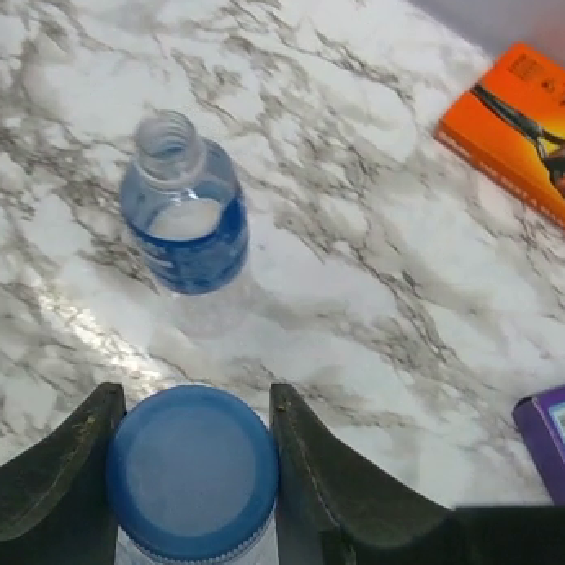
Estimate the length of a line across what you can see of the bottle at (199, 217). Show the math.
Physical span ≈ 5.7 cm
Edges: (136, 246), (242, 198)
Span in the image = √((242 − 136)² + (246 − 198)²) = 116 px
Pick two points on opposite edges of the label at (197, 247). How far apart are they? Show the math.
Physical span ≈ 5.6 cm
Edges: (142, 255), (247, 240)
Span in the image = √((247 − 142)² + (255 − 240)²) = 106 px
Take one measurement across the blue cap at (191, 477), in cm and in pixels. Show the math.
Physical span ≈ 3.3 cm
Edges: (191, 386), (191, 564)
Span in the image = 564 − 386 = 178 px
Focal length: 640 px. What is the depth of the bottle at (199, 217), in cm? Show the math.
Distance from the camera = focal length × physical span ÷ span in the image = 640 × 5.7 ÷ 116 = 31.4 cm
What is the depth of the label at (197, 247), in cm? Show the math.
Distance from the camera = focal length × physical span ÷ span in the image = 640 × 5.6 ÷ 106 = 33.8 cm
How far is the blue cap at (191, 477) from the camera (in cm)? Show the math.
Distance from the camera = focal length × physical span ÷ span in the image = 640 × 3.3 ÷ 178 = 11.9 cm
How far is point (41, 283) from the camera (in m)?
0.478
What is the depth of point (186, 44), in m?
0.544
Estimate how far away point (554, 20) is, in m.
0.463
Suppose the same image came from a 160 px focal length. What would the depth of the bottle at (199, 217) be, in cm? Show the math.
Distance from the camera = focal length × physical span ÷ span in the image = 160 × 5.7 ÷ 116 = 7.9 cm
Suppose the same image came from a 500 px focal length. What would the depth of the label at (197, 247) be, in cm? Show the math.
Distance from the camera = focal length × physical span ÷ span in the image = 500 × 5.6 ÷ 106 = 26.4 cm
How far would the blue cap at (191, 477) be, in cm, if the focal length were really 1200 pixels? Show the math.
Distance from the camera = focal length × physical span ÷ span in the image = 1200 × 3.3 ÷ 178 = 22.2 cm
